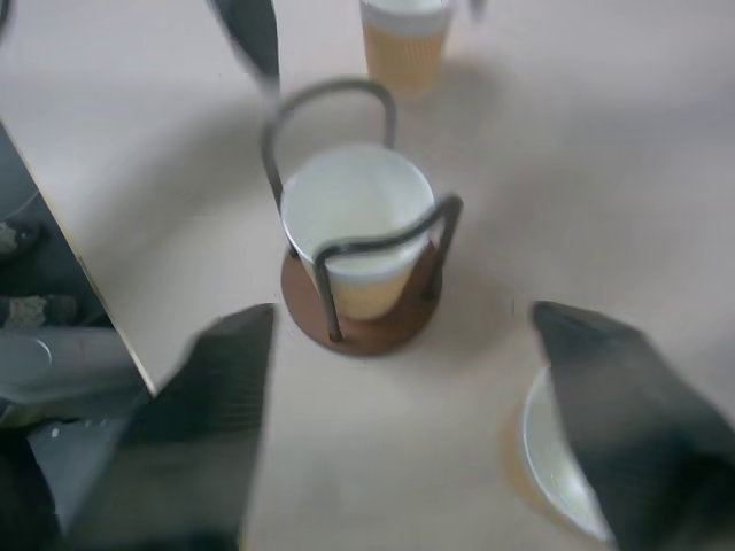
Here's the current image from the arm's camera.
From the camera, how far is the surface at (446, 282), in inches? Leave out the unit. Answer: 12.0
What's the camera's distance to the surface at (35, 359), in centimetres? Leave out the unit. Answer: 41.1
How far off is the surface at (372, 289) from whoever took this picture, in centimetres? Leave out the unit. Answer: 22.8
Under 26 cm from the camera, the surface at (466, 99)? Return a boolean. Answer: False
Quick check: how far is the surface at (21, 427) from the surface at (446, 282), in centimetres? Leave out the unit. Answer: 41.2
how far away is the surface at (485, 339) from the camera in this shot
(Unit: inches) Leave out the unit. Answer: 11.4
